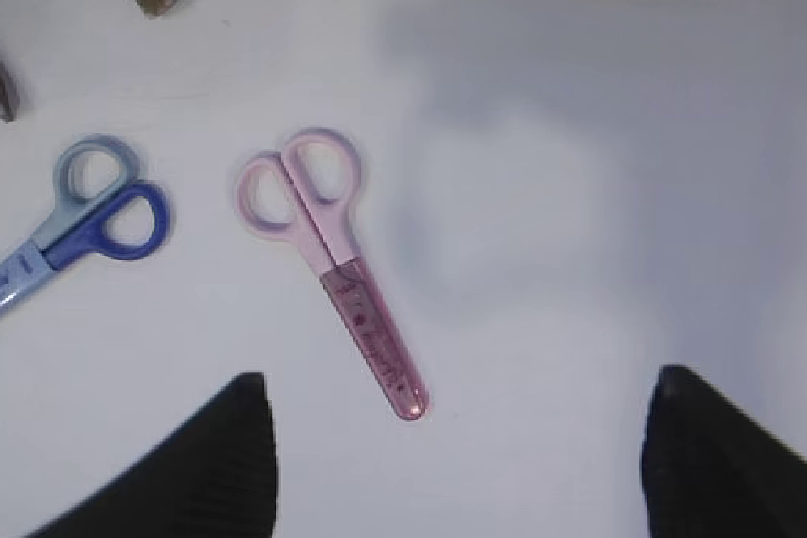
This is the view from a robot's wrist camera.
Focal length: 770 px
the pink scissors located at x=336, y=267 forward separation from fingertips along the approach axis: 18 centimeters
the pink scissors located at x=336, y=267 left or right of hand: left
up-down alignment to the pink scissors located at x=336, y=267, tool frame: 7 centimeters down
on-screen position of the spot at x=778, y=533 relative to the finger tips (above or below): below
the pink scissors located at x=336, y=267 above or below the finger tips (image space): above
